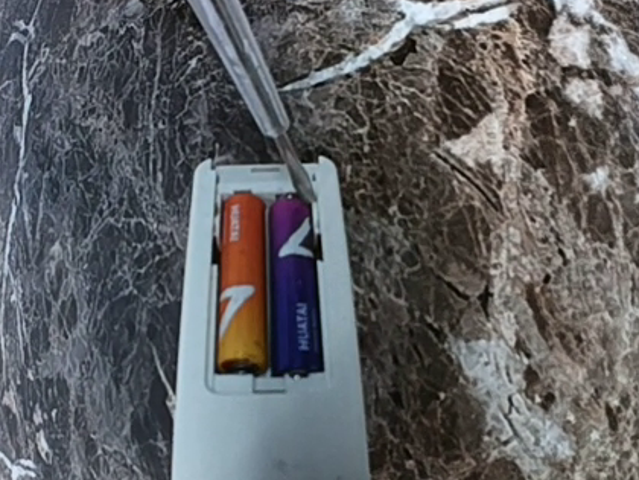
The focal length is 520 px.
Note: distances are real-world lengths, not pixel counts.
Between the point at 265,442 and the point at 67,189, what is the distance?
0.162 meters

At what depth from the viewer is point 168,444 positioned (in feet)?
0.550

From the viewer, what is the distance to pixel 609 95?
10.8cm

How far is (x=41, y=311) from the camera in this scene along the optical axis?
0.689ft

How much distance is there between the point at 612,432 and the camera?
10.3 cm

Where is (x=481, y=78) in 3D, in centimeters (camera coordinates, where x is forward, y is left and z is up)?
(12.4, -4.1, 4.0)

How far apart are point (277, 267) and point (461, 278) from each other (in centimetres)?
4.6

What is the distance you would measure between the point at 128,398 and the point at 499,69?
0.538ft

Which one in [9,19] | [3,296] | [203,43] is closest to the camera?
[203,43]

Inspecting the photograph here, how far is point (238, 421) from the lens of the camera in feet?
0.291

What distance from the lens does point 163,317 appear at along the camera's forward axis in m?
0.171

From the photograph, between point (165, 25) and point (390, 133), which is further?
point (165, 25)

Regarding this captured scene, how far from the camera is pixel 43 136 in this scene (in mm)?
217

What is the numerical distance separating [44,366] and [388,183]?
0.174 metres

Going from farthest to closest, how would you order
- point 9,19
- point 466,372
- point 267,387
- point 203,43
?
point 9,19
point 203,43
point 466,372
point 267,387

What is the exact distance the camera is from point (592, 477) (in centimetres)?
10.4

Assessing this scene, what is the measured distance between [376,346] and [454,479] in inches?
1.59

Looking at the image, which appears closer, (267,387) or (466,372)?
(267,387)

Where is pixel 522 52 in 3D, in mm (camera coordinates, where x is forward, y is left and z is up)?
(118, -51, 46)

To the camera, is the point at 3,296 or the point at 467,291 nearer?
the point at 467,291

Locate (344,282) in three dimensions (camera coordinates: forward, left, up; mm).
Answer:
(108, -5, -9)

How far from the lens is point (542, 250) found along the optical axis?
0.376ft

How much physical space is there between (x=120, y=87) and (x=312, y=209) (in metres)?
0.116
